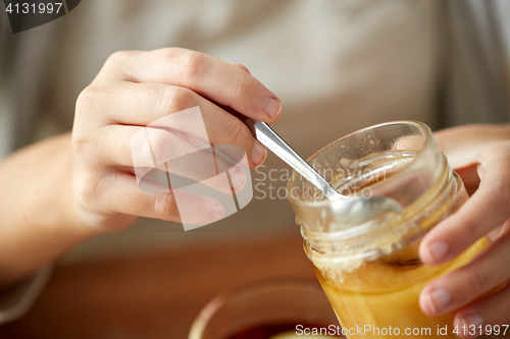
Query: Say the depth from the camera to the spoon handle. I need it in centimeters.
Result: 26.9 centimeters
